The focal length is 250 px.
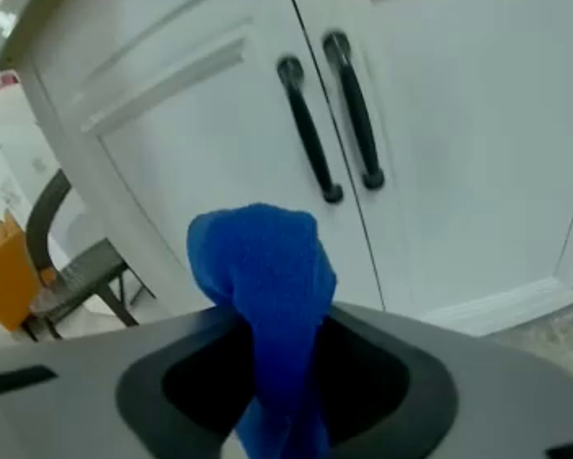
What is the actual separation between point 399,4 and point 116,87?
0.828 ft

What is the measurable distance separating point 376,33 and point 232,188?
0.598 ft

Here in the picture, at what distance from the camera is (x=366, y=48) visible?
0.14 m

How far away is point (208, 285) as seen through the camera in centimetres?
10.4

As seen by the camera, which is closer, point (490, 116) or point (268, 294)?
point (268, 294)

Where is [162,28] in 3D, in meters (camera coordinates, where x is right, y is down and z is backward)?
(-0.103, -0.157, -0.145)

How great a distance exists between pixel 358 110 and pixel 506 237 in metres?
0.23

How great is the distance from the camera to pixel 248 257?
90mm

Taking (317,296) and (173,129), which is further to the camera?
(173,129)

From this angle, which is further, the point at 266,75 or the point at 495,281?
the point at 495,281

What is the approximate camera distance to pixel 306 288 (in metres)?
0.09

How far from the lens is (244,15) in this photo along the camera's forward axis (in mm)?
135

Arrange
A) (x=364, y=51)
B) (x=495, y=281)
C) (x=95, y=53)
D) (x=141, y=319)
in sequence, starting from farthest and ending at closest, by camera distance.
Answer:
(x=141, y=319) > (x=495, y=281) > (x=95, y=53) > (x=364, y=51)

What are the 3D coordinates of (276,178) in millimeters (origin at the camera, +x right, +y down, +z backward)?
(-9, -46, -220)

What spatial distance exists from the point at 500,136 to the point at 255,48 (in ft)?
0.71

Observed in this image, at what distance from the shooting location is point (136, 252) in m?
0.33

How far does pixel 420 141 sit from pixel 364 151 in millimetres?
57

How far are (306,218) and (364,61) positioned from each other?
0.13 meters

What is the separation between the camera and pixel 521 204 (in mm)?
194

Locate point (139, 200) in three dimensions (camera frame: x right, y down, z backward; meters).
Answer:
(-0.174, -0.030, -0.267)

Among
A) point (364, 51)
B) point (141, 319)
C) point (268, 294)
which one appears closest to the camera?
point (268, 294)

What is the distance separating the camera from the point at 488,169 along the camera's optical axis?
179 millimetres

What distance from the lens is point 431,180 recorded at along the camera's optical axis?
19.6 cm
